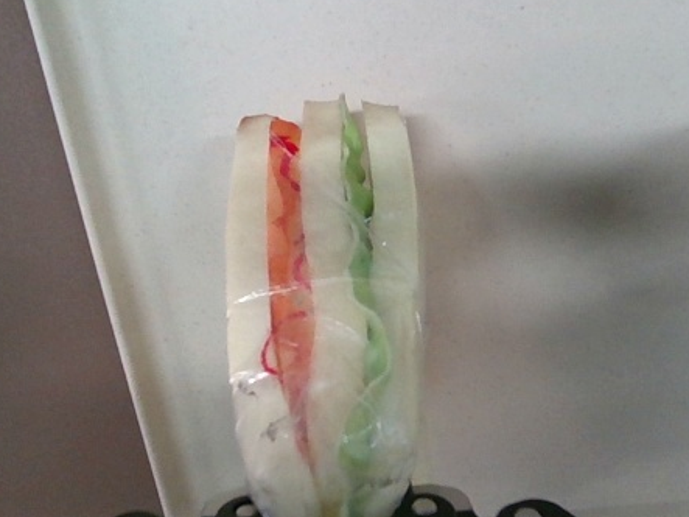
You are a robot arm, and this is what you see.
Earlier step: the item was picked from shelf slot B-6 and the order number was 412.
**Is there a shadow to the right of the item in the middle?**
Yes, there is.

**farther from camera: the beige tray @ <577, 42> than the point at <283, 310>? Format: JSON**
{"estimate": true}

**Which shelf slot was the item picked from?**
The item was picked from shelf slot B-6.

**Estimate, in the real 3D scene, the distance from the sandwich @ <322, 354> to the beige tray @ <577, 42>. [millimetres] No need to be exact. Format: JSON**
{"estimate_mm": 134}

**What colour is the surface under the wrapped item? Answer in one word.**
White

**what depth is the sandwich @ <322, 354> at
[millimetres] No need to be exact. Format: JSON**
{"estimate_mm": 128}

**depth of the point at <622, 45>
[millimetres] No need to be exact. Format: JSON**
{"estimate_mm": 186}

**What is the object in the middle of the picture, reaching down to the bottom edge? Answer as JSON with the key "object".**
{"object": "sandwich"}

